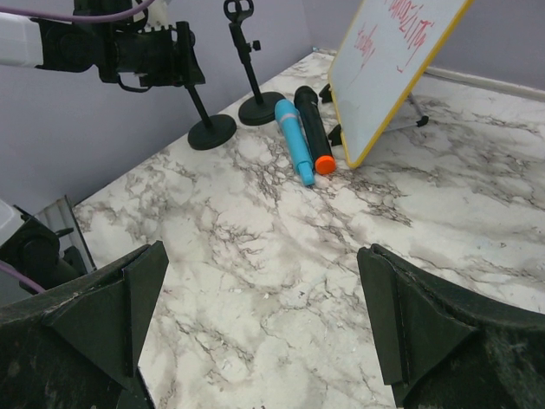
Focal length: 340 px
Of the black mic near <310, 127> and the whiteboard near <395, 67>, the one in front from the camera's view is the whiteboard.
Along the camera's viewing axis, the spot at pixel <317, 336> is 38 cm out.
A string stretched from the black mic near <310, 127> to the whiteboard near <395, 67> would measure 19 cm.
